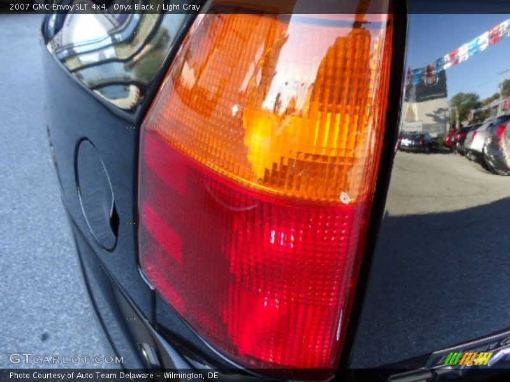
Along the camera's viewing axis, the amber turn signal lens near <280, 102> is 70 cm out.
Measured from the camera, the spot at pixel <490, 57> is 72 cm away.
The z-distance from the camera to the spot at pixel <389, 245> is 75 cm.
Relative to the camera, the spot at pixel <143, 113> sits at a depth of 81 cm.
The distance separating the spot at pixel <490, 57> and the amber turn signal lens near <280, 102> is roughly 20 cm.
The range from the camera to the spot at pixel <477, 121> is 73 cm.
